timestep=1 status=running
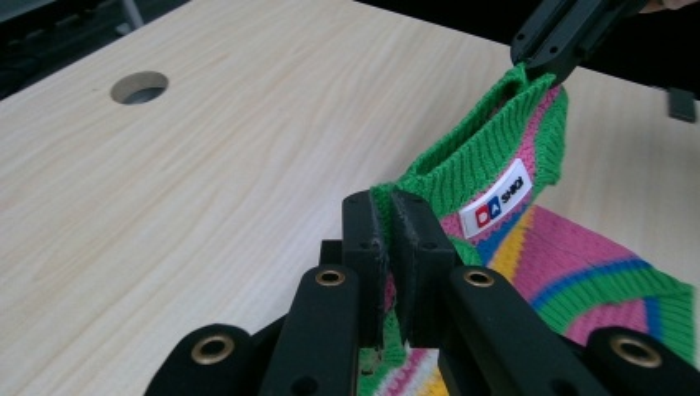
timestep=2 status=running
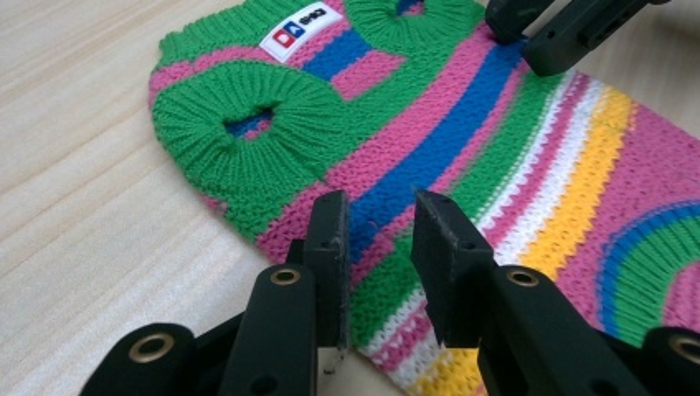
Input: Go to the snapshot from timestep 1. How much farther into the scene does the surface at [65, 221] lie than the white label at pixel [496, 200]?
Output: about 9.6 cm
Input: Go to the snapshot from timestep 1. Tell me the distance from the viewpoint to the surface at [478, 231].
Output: about 13.6 cm
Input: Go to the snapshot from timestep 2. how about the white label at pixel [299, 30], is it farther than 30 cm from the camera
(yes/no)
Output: no
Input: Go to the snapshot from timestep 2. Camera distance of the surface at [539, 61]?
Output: about 14.6 cm
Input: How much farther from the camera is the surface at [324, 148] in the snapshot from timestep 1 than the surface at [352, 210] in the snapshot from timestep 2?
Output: 16.5 cm
